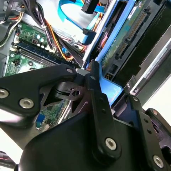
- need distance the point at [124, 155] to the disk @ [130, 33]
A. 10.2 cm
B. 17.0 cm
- A
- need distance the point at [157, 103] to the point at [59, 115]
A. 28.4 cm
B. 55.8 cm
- A
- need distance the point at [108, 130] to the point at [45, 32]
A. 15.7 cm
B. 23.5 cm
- B
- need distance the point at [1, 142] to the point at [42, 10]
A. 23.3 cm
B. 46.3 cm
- A
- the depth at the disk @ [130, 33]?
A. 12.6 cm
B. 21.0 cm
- A
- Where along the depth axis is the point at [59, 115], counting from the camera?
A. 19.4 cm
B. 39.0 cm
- B
